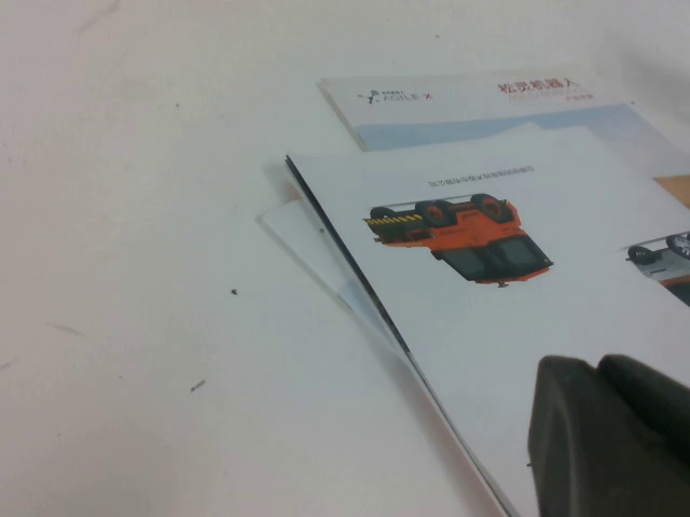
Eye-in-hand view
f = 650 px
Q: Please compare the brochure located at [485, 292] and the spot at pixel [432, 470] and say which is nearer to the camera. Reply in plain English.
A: Between the brochure located at [485, 292] and the spot at pixel [432, 470], the one more in the foreground is the spot at pixel [432, 470].
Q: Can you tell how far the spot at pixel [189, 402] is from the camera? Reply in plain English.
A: The z-distance from the camera to the spot at pixel [189, 402] is 25 cm.
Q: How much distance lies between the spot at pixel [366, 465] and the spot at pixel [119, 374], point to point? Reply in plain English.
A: The straight-line distance between the spot at pixel [366, 465] and the spot at pixel [119, 374] is 10 cm.
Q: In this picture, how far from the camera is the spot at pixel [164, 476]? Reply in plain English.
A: Seen from the camera, the spot at pixel [164, 476] lies at a depth of 23 cm.
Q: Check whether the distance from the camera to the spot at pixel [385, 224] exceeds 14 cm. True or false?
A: True
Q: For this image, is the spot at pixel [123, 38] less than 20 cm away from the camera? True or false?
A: False
